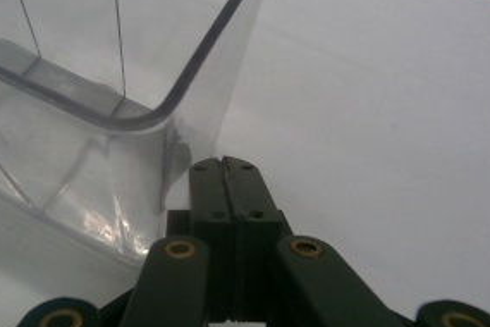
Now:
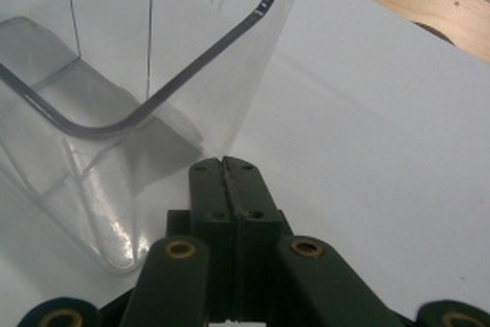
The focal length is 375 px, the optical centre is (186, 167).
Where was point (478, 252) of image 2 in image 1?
[139, 11]
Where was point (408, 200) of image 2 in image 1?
out of view
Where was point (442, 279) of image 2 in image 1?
[101, 31]
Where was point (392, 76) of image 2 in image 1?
out of view
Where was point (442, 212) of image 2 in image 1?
out of view
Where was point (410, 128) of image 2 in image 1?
out of view
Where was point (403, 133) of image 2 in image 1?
out of view
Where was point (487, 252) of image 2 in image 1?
[147, 10]
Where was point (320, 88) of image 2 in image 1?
out of view
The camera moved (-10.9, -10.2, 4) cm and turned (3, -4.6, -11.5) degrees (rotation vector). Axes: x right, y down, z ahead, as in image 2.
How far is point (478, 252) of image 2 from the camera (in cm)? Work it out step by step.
Match in image 1: (139, 11)
Lens distortion: small
With the camera's turn undone = (139, 11) rotated by (-3, 4.6, 11.5) degrees = (199, 31)
Disparity in x = 199 - 478 = -279 px
Pixels from centre = 199 - 186 = 13 px
Depth = (focal length * move right - pixels from centre * move ahead) / disparity = (375 * (-10.9) - 13 * 4) / (-279) = (-4087.5 - 52) / (-279) = -4139.5 / (-279) = 14.8 cm
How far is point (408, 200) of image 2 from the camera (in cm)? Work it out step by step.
Match in image 1: out of view, so can't triangulate
Estimated depth: about 15.5 cm
